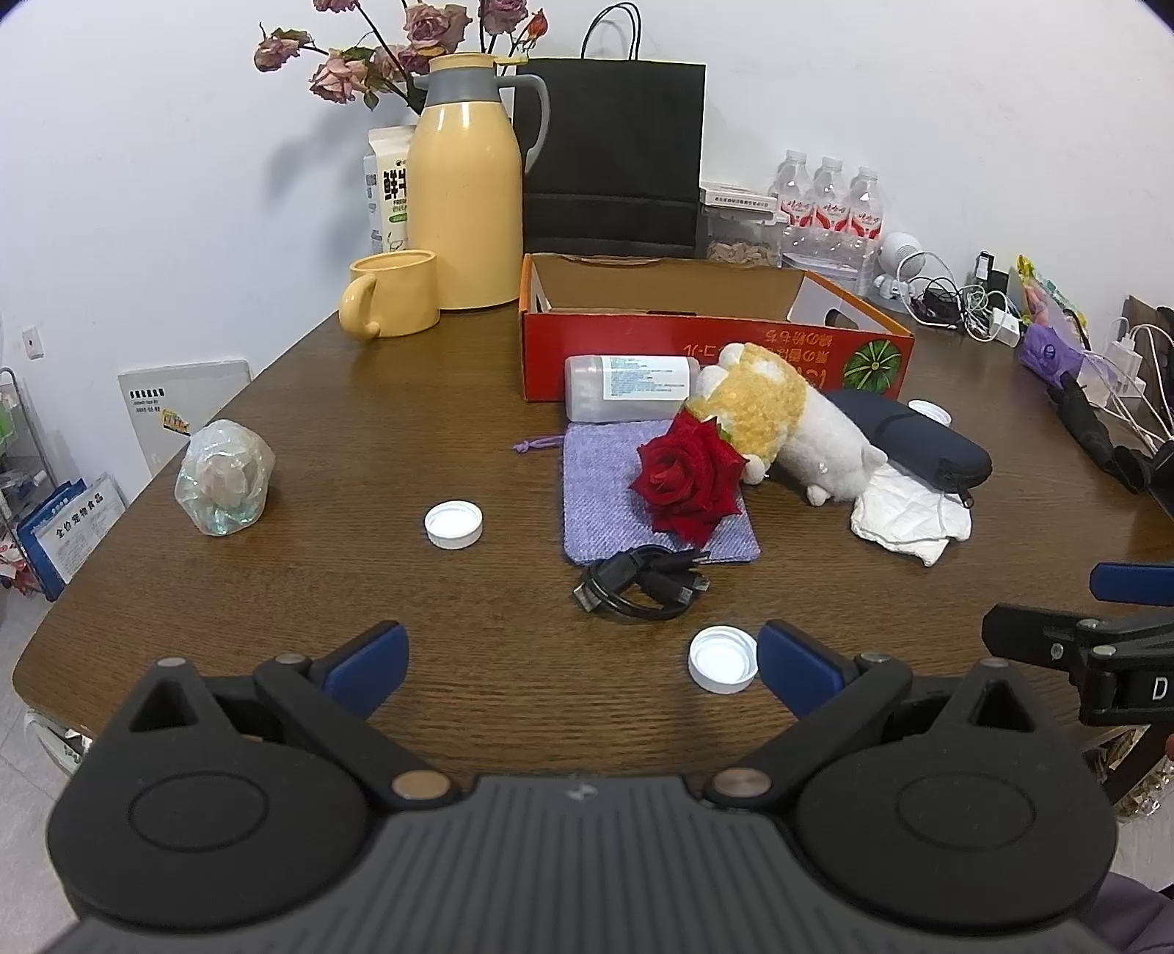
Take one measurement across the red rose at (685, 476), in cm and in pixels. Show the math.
Real size ≈ 4.9 cm
Opposite edges: (653, 439), (722, 518)
Apparent size = √((722 - 653)² + (518 - 439)²) = 105 px
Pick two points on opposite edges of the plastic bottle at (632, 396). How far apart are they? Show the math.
Real size ≈ 4.0 cm
Opposite edges: (632, 356), (632, 420)
Apparent size = 420 - 356 = 64 px
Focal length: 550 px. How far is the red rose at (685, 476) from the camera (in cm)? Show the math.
Depth = focal length · real size / apparent size = 550 · 4.9 / 105 = 25.7 cm
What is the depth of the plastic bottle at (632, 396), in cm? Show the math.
Depth = focal length · real size / apparent size = 550 · 4.0 / 64 = 34.4 cm
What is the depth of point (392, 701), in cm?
19.7
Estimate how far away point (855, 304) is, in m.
0.47
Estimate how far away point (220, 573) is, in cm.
24.6
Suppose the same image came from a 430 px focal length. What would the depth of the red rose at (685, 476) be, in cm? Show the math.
Depth = focal length · real size / apparent size = 430 · 4.9 / 105 = 20.1 cm
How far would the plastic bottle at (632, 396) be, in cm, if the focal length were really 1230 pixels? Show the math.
Depth = focal length · real size / apparent size = 1230 · 4.0 / 64 = 76.9 cm
